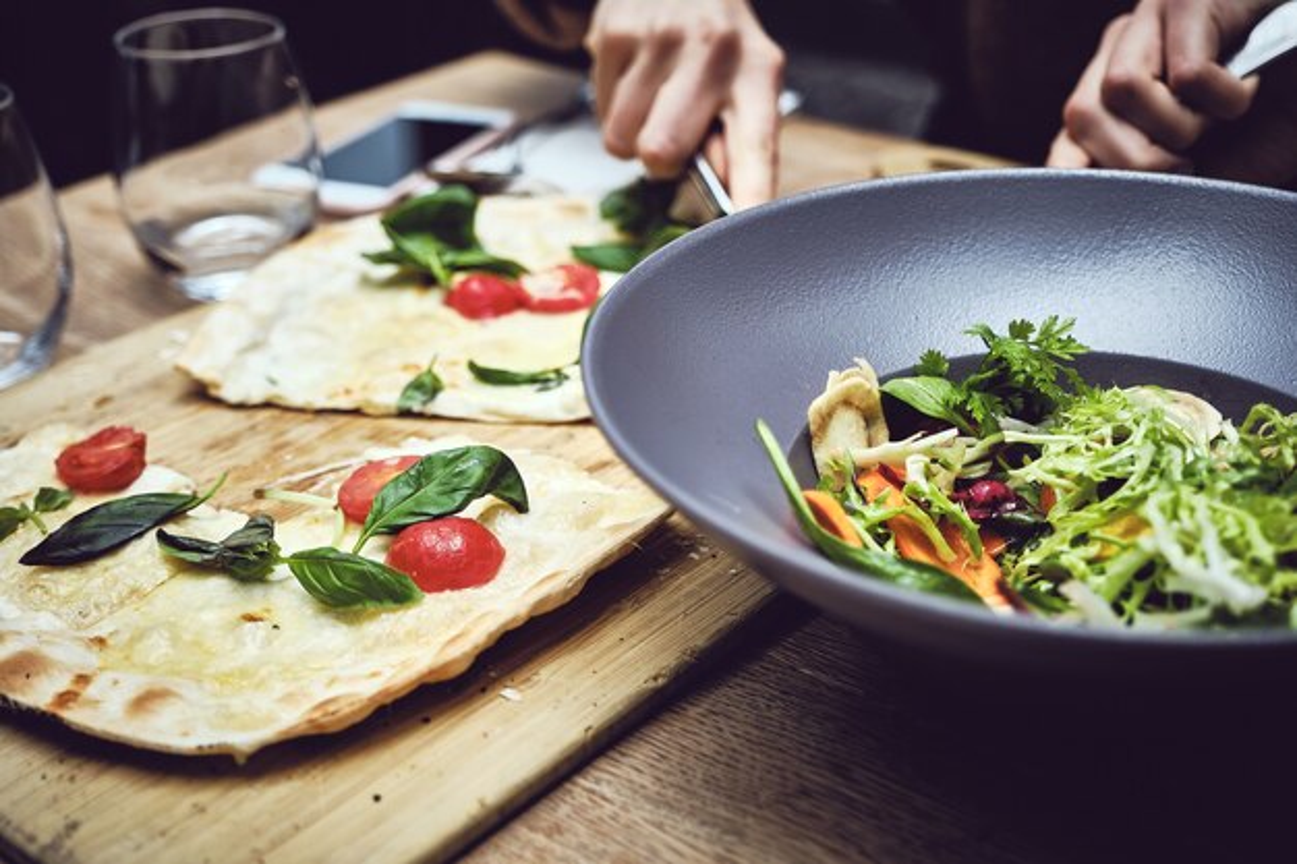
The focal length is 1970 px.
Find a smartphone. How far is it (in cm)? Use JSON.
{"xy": [400, 154], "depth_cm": 95.4}
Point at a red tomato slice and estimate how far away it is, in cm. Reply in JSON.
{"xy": [446, 554], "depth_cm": 59.5}
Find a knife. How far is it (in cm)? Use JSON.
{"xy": [711, 177], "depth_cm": 77.4}
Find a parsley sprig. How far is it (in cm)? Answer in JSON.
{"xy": [999, 378], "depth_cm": 60.6}
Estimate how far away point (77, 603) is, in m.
0.603
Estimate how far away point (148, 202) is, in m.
0.814
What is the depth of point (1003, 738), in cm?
55.6
